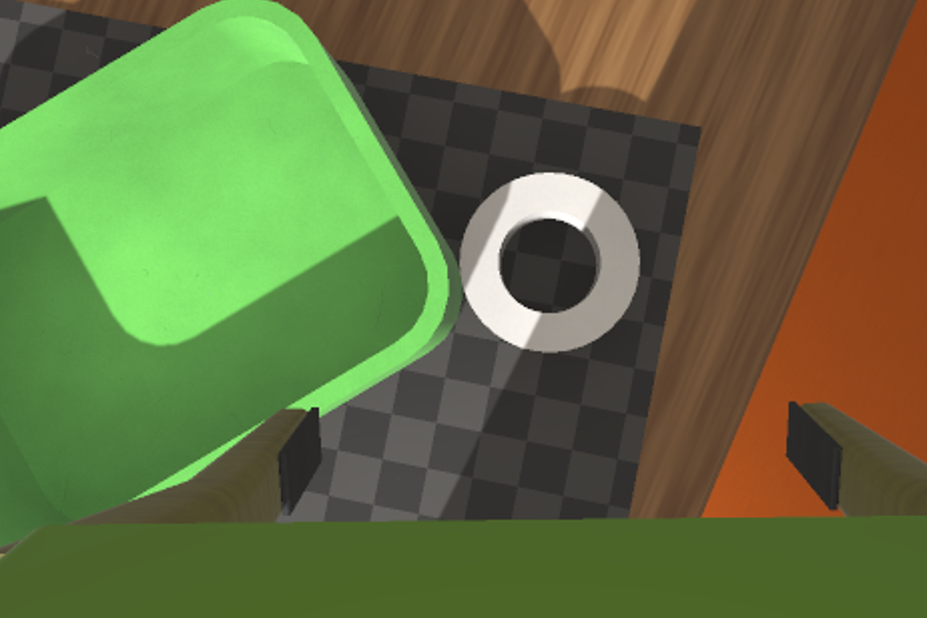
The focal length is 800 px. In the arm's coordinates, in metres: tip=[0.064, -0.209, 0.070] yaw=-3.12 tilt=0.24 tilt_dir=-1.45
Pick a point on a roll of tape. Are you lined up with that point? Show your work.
Roll of tape: at (560, 207)
Where the gripper would land: (546, 380)
Offset right in the picture ≈ 0.005 m
Offset up in the picture ≈ 0.055 m
Picture right, in the arm's axes = (cos(yaw), sin(yaw)) = (cos(-3.12), sin(-3.12)) = (-1.000, -0.022)
Picture up, in the arm's axes = (-sin(yaw), cos(yaw)) = (0.022, -1.000)
Move = offset right * picture right + offset up * picture up = 0.005 * (-1.000, -0.022) + 0.055 * (0.022, -1.000) = (-0.004, -0.055) m
Target = tip + move = (0.064, -0.209) + (-0.004, -0.055) = (0.060, -0.264) m
Distance to move = sqrt((-0.004)^2 + (-0.055)^2) = 0.055 m
Lined up (within 0.02 m)? 0.055 >= 0.02, so no
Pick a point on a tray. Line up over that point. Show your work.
Tray: at (147, 277)
Where the gripper would land: (546, 380)
Offset right in the picture ≈ -0.133 m
Offset up in the picture ≈ 0.036 m
Picture right, in the arm's axes = (cos(yaw), sin(yaw)) = (cos(-3.12), sin(-3.12)) = (-1.000, -0.022)
Picture up, in the arm's axes = (-sin(yaw), cos(yaw)) = (0.022, -1.000)
Move = offset right * picture right + offset up * picture up = -0.133 * (-1.000, -0.022) + 0.036 * (0.022, -1.000) = (0.134, -0.033) m
Target = tip + move = (0.064, -0.209) + (0.134, -0.033) = (0.198, -0.242) m
Distance to move = sqrt(0.134^2 + (-0.033)^2) = 0.138 m
Lined up to begin with (within 0.02 m)? 0.138 >= 0.02, so no
